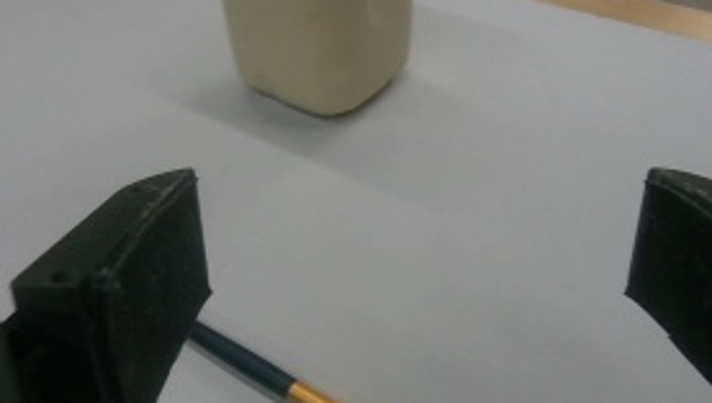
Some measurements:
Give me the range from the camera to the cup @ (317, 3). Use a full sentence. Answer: The z-distance from the camera to the cup @ (317, 3) is 25.2 centimetres.
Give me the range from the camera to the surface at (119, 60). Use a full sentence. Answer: The z-distance from the camera to the surface at (119, 60) is 35.4 centimetres.
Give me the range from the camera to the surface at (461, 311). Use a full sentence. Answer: The z-distance from the camera to the surface at (461, 311) is 21.1 centimetres.
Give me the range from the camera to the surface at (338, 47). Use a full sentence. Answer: The z-distance from the camera to the surface at (338, 47) is 27.1 centimetres.
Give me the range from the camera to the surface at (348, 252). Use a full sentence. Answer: The z-distance from the camera to the surface at (348, 252) is 23.4 centimetres.
